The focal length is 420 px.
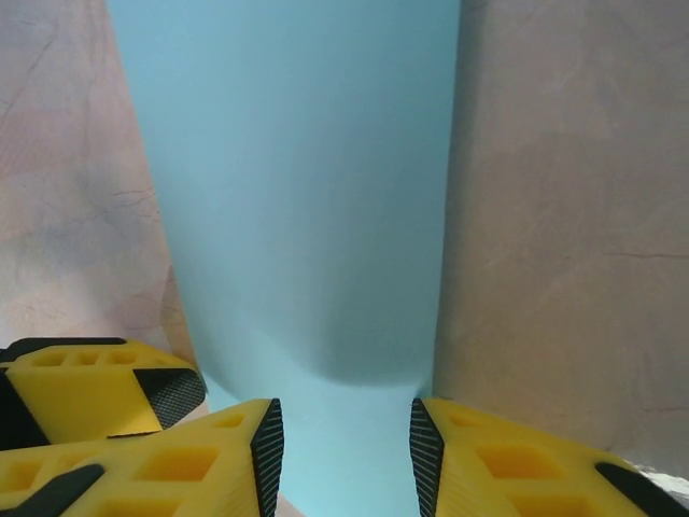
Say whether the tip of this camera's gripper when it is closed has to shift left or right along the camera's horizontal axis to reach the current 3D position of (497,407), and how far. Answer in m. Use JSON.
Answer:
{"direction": "right", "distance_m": 0.032}

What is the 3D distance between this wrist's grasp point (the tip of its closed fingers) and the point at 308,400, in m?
0.04

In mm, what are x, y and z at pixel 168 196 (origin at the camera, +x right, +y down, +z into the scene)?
(-51, -19, 127)

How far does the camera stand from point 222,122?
0.10 metres

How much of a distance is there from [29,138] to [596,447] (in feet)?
0.68

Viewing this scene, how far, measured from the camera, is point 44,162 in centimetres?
16.6

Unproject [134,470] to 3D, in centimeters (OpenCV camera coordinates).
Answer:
(-3.0, 3.1, 6.2)

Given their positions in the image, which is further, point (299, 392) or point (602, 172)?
point (299, 392)

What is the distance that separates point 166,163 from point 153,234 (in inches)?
1.21

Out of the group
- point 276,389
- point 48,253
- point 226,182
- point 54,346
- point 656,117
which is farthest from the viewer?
point 48,253

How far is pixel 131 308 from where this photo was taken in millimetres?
176

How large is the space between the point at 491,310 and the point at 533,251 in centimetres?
1.5

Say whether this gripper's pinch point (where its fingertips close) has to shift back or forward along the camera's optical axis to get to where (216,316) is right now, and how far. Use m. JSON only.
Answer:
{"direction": "forward", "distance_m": 0.045}

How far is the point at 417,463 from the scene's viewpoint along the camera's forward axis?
8.6 cm

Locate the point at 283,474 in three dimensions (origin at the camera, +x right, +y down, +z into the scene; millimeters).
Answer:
(-21, 81, 158)

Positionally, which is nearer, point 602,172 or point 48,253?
point 602,172

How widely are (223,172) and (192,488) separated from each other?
74 mm

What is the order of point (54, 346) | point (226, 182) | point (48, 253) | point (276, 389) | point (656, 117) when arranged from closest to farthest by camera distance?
point (656, 117), point (226, 182), point (276, 389), point (54, 346), point (48, 253)

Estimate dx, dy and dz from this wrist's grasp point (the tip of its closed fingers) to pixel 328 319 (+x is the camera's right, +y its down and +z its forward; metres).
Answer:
(-0.004, -0.020, 0.014)

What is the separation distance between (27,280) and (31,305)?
0.081 feet

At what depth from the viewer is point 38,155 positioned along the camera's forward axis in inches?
6.56

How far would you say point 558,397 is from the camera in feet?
0.26

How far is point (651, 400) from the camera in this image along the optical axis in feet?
0.23

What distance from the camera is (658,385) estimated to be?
0.227 feet

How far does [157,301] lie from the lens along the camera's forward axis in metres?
0.16

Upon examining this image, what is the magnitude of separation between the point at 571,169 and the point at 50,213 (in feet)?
0.66

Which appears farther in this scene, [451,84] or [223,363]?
[223,363]
